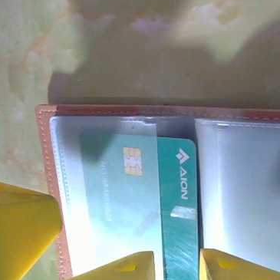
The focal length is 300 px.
Judging from the image, how far is the teal credit card at (116, 186) from the open card holder at (231, 115), in centimetres?
=> 5.6
What's the camera depth reading for the teal credit card at (116, 186), in centimetres?
=> 12.6
Where along the depth axis is the open card holder at (231, 115), counting from the camera, in centimetres?
=> 9.9
